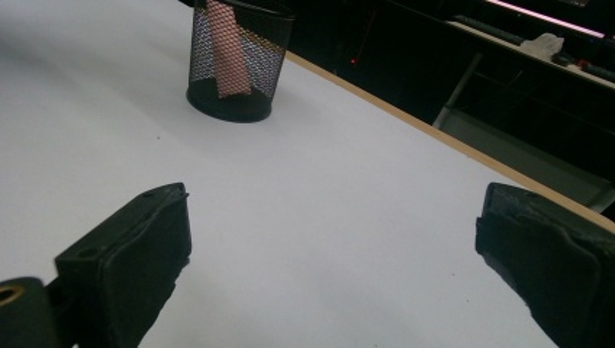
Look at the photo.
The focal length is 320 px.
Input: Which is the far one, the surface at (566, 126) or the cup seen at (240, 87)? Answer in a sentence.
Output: That's the surface at (566, 126).
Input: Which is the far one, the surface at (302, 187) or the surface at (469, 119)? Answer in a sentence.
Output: That's the surface at (469, 119).
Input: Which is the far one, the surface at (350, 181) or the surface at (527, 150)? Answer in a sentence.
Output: That's the surface at (527, 150).
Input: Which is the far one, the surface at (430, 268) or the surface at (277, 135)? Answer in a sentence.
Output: That's the surface at (277, 135).
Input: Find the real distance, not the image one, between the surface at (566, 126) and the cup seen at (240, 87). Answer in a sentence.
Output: That's roughly 65.0 in.
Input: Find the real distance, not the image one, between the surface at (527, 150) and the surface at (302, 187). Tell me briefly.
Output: Around 64.6 in.
